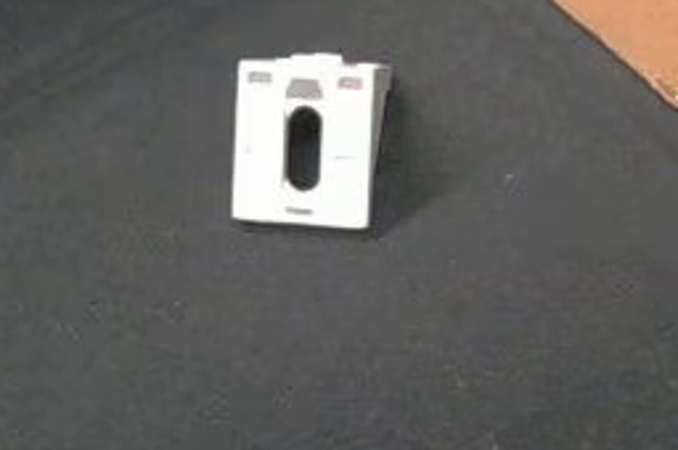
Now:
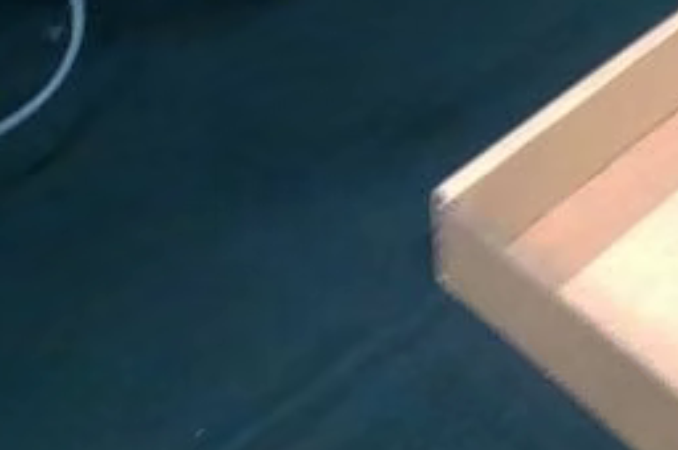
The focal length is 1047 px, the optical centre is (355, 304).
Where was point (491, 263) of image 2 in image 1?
out of view
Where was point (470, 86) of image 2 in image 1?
out of view
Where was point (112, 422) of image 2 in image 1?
out of view
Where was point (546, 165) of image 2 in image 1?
out of view
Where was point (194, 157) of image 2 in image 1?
out of view
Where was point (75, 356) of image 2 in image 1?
out of view
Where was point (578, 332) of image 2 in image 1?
out of view
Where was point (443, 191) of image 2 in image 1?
out of view
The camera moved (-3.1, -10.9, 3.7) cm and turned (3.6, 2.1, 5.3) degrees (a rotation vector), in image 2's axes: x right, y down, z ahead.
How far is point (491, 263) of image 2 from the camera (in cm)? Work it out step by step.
Same point in image 1: out of view, so can't triangulate
Estimated depth ≈ 27.5 cm
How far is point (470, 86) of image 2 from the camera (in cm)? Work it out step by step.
Same point in image 1: out of view, so can't triangulate
Estimated depth ≈ 35.3 cm
